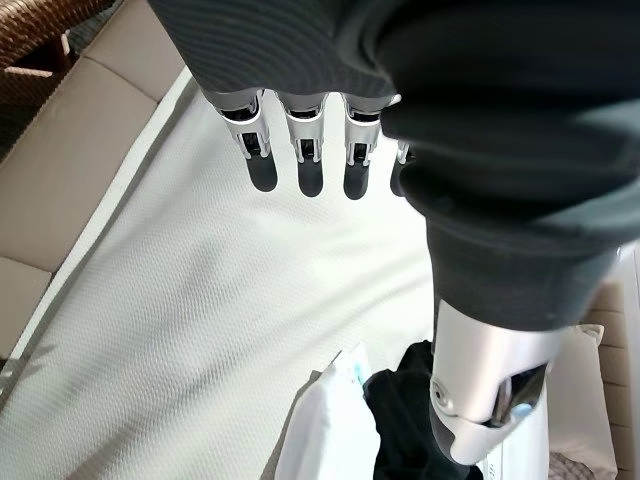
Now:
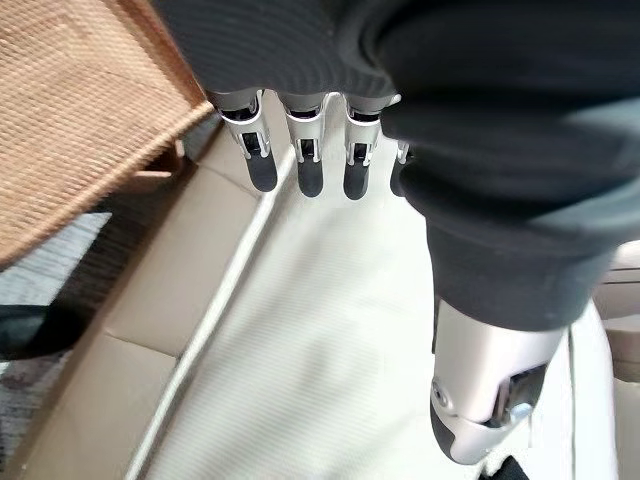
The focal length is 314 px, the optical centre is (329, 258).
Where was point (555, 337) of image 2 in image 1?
on the gripper
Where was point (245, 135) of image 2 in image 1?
on the gripper
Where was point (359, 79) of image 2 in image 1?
on the gripper
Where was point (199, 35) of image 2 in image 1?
on the gripper
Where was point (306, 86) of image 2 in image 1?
on the gripper
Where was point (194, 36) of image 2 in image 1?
on the gripper
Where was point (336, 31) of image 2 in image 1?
on the gripper
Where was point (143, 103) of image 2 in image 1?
out of view
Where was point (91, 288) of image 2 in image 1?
out of view
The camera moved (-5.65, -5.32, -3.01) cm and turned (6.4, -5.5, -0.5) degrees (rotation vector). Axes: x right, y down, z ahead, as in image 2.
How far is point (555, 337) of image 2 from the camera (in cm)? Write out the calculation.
In image 1: it moves with the camera, so can't triangulate
Depth by eye ≈ 8.1 cm
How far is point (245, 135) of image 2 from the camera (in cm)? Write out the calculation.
In image 1: it moves with the camera, so can't triangulate
Depth by eye ≈ 13.7 cm
